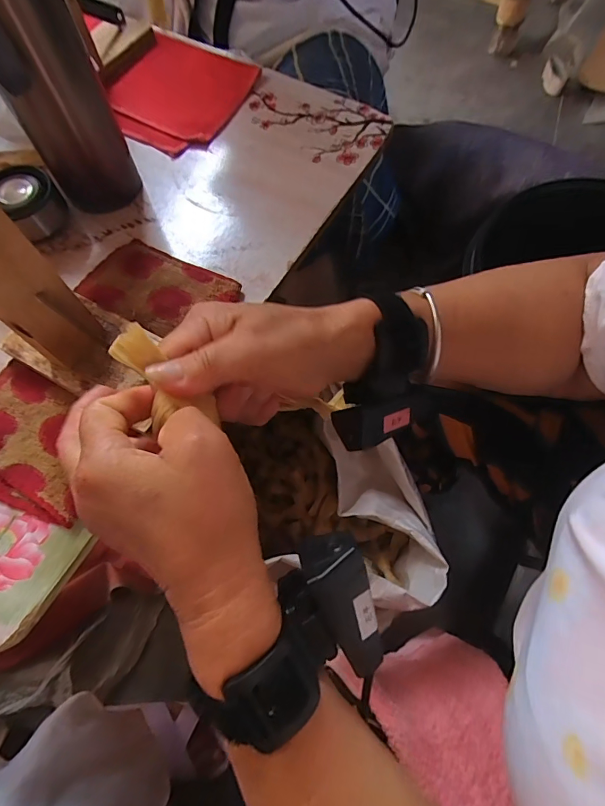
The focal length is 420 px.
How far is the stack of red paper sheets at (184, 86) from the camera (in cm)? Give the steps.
Opposite edges: (126, 71), (232, 118)
Actual span ≈ 12.9 cm
Span in pixels = √((232 − 126)² + (118 − 71)²) = 116 px
Depth = focal length × actual span / span in pixels = 420 × 12.9 / 116 = 46.7 cm
